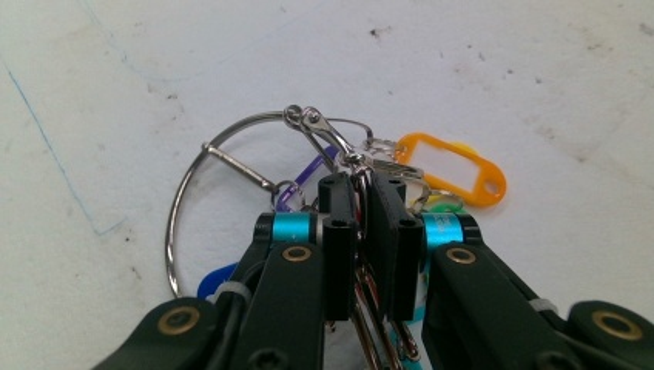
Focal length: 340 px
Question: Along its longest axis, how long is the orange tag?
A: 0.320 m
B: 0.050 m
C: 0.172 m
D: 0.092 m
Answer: B: 0.050 m

